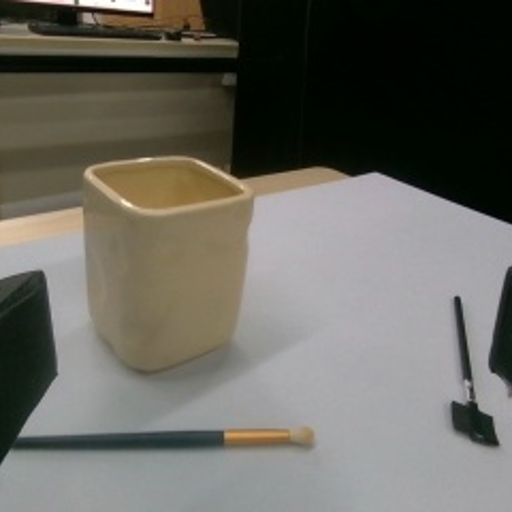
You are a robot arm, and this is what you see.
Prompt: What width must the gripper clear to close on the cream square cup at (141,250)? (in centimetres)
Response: Just about 9.7 cm.

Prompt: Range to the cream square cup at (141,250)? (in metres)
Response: Estimated at 0.235 m.

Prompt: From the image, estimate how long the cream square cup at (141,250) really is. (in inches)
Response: About 5.4 in.

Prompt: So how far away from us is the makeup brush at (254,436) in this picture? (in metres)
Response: The camera is 0.243 m from the makeup brush at (254,436).

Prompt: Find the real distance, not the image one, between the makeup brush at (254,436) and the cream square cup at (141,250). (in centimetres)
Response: Best guess: 11.4 cm.

